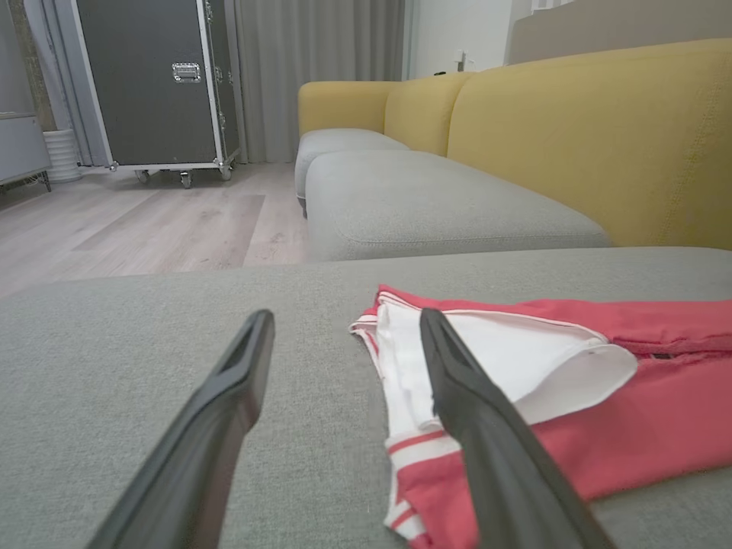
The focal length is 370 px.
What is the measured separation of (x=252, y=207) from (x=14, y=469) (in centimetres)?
198.3

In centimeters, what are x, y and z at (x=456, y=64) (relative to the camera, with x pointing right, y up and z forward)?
(53.1, 124.1, 226.4)

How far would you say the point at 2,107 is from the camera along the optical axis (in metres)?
2.29

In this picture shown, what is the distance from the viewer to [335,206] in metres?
0.83

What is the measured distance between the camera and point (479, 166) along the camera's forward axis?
53.69 inches

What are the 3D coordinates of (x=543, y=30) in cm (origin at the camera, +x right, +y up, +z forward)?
(68.8, 94.8, 149.3)

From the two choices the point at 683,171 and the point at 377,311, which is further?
the point at 683,171

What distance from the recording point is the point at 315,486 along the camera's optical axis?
18.1 centimetres

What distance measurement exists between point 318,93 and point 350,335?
2.68m

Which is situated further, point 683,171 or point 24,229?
point 24,229

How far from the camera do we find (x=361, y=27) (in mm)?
3238

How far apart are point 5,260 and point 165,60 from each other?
1.46m

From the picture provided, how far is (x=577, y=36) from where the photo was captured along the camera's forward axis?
131.0 centimetres

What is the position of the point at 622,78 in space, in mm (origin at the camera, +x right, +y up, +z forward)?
(520, 397, 780)

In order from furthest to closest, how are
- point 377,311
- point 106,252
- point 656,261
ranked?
point 106,252 > point 656,261 > point 377,311

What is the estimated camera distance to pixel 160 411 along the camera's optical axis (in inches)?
8.56

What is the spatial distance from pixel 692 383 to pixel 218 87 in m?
2.75

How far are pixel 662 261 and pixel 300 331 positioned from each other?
1.532ft

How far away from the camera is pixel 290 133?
3.45 m

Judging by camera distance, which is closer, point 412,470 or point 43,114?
point 412,470

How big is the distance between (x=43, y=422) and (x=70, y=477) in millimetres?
55

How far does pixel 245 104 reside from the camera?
3.29 metres

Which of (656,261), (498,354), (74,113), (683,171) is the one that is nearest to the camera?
(498,354)
